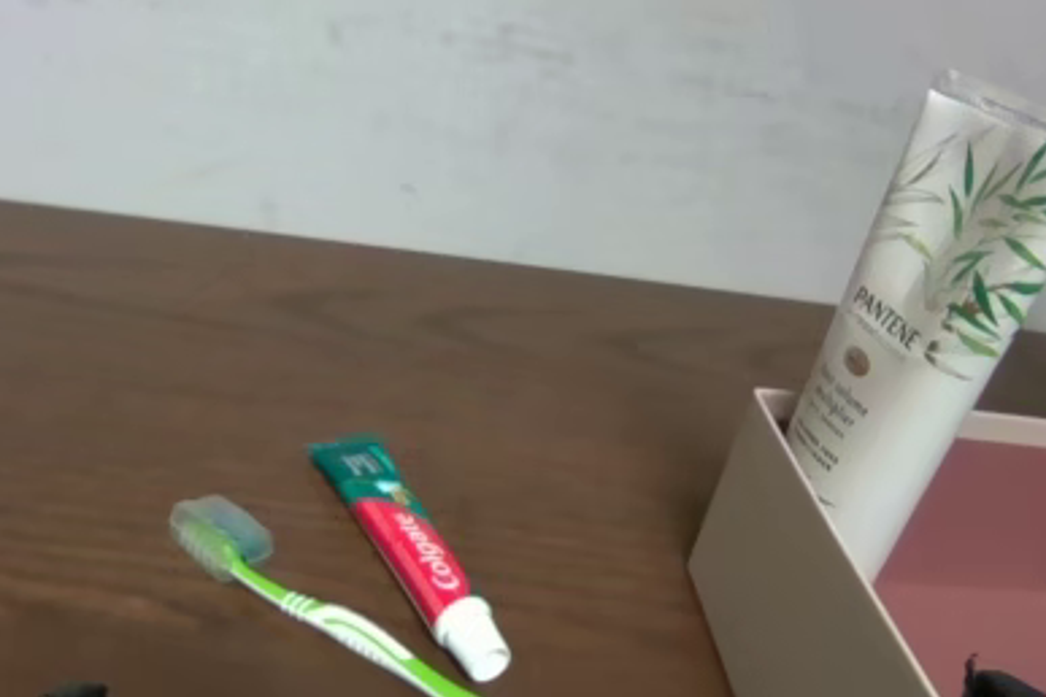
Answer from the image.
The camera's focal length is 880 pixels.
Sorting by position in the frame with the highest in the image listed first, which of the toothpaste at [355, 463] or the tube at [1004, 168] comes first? the tube
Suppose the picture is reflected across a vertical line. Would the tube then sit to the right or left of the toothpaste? left
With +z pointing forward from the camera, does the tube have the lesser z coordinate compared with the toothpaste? yes
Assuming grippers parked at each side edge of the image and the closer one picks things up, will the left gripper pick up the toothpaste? yes
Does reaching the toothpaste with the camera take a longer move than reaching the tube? yes
